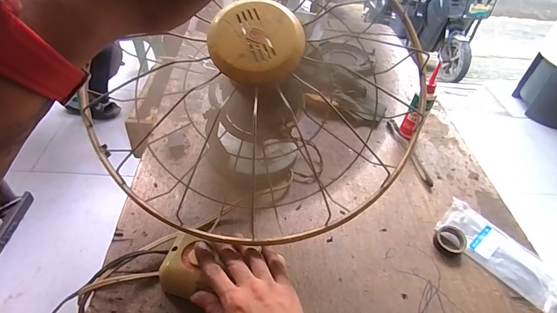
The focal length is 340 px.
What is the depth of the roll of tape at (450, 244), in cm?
52.2
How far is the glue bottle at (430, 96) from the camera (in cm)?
66.2
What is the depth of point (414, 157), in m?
0.668
